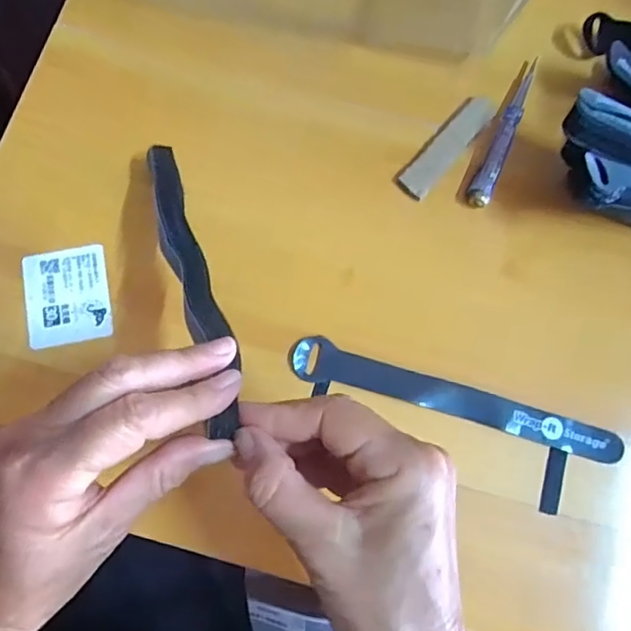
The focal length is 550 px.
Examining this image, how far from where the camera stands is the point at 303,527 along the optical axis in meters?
0.201

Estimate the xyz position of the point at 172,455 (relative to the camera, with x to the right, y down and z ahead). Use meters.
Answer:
(-0.058, 0.057, 0.220)

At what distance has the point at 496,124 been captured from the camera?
1.222ft

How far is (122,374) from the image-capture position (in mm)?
205

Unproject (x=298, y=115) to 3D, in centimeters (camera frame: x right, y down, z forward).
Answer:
(-1.2, -14.5, 39.5)

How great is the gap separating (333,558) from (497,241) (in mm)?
247

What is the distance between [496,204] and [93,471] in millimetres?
297

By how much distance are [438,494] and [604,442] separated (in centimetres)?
17.7

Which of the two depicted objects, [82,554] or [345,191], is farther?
[345,191]

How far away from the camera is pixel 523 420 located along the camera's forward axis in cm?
32.6

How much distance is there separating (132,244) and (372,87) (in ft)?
0.662

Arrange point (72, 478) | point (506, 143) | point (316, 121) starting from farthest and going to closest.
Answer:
point (316, 121) > point (506, 143) > point (72, 478)

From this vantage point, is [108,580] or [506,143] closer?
[506,143]

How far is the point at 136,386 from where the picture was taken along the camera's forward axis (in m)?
0.208

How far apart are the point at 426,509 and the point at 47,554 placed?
0.449 feet

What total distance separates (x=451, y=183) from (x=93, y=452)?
0.912 feet

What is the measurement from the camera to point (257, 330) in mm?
411

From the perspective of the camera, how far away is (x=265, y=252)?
0.410 meters

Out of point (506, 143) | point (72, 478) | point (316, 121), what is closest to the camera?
point (72, 478)

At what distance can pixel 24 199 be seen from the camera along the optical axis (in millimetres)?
350

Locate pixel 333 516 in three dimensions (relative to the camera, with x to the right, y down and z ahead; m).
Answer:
(0.007, 0.074, 0.202)

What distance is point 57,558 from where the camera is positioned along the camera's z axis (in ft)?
0.652

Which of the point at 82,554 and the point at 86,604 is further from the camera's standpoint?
the point at 86,604
